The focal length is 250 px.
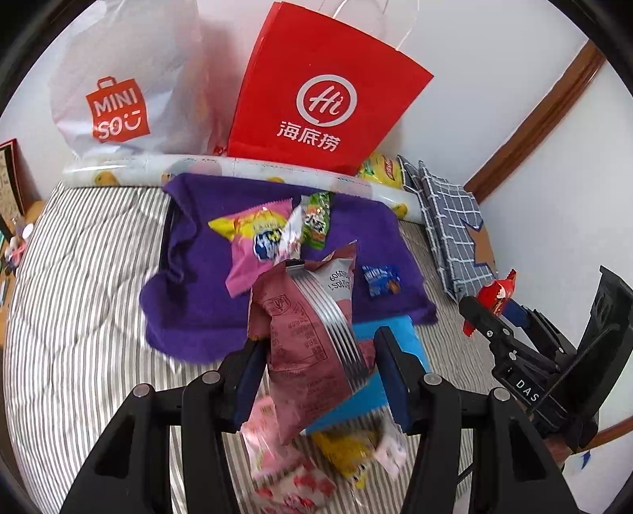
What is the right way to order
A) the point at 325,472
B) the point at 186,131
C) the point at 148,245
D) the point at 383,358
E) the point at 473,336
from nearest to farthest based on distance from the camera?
the point at 383,358 < the point at 325,472 < the point at 148,245 < the point at 186,131 < the point at 473,336

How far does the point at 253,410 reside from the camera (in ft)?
0.58

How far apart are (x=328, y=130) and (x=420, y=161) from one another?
22.6 centimetres

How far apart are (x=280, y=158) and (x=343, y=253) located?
11.67 inches

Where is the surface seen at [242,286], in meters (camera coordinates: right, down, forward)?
(-0.072, 0.028, 0.230)

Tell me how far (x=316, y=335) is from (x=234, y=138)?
0.33 meters

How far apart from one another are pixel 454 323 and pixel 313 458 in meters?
0.33

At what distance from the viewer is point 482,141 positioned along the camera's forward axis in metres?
0.51

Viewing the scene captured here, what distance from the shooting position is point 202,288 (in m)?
0.23

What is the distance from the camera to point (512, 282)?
165 millimetres

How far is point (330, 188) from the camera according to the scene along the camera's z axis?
364 millimetres

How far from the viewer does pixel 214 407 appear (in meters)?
0.06

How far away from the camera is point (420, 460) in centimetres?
4.0

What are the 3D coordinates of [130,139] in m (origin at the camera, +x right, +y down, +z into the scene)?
(-0.241, -0.156, 0.221)

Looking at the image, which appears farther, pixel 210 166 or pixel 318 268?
pixel 210 166

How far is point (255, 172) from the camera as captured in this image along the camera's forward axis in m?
0.31

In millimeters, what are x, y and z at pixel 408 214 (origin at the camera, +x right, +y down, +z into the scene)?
(183, -85, 458)

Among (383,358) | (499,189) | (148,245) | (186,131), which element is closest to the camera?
(383,358)

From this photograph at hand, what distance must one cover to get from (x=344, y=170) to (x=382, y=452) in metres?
0.40

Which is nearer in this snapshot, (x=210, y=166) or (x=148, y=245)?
(x=148, y=245)

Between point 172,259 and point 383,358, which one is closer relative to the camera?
point 383,358

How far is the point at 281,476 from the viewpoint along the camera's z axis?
15.4 cm

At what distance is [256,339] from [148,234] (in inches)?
9.27
